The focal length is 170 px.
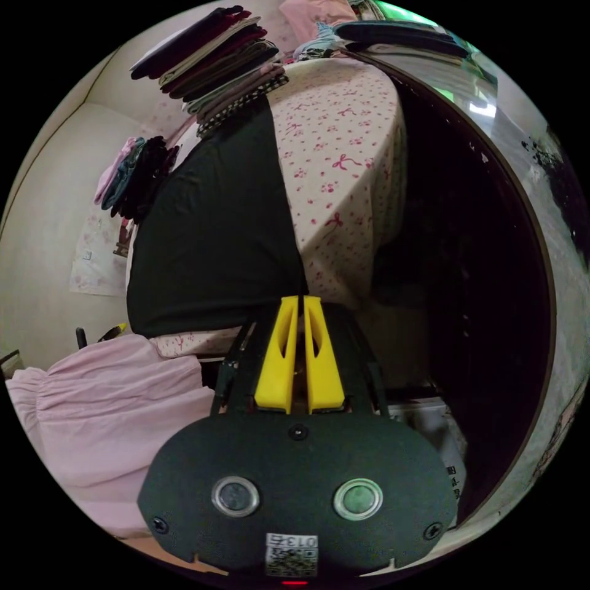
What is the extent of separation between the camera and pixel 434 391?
0.566 m

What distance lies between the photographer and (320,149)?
0.603ft

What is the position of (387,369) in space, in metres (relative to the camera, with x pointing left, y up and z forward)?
(-0.512, -0.380, 0.813)

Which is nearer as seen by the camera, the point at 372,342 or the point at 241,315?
the point at 241,315

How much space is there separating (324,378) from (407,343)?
94.6 centimetres

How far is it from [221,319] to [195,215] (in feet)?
0.795

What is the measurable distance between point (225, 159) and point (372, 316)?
0.927 m

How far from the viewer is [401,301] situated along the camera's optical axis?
31.57 inches

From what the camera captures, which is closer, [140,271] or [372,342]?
[140,271]

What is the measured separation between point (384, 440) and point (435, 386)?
2.844ft

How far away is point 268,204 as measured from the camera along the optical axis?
0.214m

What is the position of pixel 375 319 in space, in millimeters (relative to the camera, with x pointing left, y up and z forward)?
(-450, -112, 876)

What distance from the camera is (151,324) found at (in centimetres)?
35.7

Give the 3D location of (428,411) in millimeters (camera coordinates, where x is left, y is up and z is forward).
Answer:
(-516, -431, 452)

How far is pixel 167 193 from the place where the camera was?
444mm

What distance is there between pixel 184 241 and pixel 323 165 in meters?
0.308

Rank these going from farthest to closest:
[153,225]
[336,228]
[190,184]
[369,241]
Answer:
[153,225]
[190,184]
[369,241]
[336,228]

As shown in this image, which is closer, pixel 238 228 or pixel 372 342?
pixel 238 228

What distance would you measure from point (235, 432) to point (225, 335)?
217mm

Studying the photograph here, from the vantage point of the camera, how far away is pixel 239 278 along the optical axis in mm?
225

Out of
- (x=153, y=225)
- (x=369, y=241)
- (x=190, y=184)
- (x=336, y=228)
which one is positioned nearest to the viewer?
(x=336, y=228)

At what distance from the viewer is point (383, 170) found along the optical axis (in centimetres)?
18.4

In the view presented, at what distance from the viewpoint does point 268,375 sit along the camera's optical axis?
6.8 centimetres
